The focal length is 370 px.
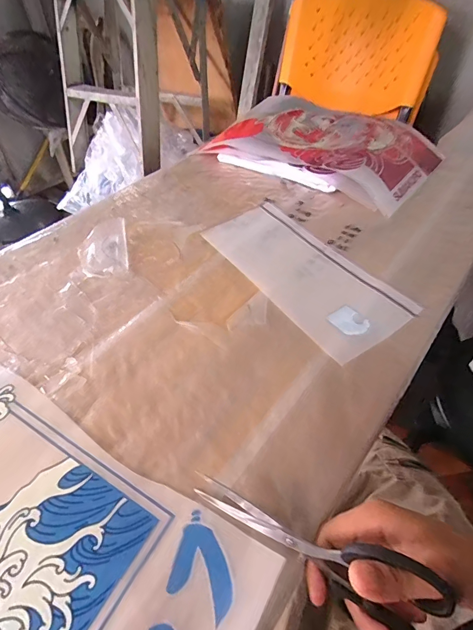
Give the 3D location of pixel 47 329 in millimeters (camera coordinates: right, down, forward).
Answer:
(-223, 17, 436)

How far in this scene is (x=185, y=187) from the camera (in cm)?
65.9

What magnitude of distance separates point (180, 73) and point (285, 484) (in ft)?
4.673

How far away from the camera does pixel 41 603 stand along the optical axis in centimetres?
26.2

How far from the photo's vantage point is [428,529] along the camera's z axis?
251 millimetres

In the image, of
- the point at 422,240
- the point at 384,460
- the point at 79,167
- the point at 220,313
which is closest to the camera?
the point at 220,313

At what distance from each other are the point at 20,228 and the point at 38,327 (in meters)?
1.910

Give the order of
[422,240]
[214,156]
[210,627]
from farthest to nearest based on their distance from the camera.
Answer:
[214,156] > [422,240] > [210,627]

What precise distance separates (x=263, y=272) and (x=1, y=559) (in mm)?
384

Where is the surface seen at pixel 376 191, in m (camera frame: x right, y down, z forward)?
(0.217, -0.192, 0.573)

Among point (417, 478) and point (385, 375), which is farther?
point (417, 478)

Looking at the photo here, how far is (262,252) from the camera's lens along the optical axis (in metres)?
0.524

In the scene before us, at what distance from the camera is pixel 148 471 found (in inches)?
12.63

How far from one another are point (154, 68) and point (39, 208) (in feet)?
4.427

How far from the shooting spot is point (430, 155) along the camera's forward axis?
2.234 feet

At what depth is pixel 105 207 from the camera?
2.023ft

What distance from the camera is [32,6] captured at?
1.995 meters

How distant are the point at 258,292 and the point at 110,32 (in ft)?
5.602

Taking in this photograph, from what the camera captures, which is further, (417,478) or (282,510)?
(417,478)

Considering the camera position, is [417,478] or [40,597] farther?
[417,478]

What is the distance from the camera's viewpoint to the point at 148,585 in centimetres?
26.7

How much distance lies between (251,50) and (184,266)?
107.8 cm

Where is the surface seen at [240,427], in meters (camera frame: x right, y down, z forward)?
(0.003, 0.105, 0.344)
